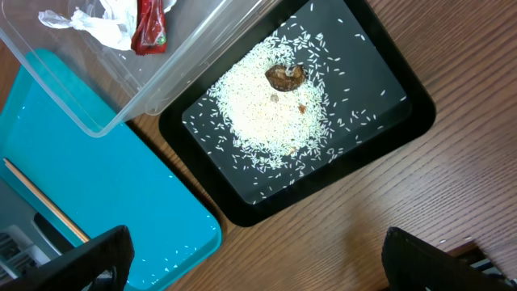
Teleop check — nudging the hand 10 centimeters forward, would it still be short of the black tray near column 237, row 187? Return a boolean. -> True
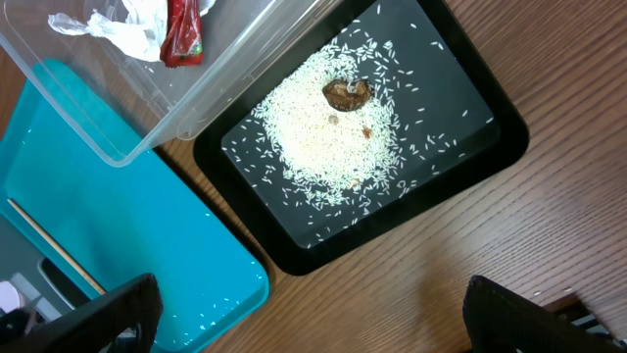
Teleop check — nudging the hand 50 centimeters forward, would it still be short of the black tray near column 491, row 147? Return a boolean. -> False
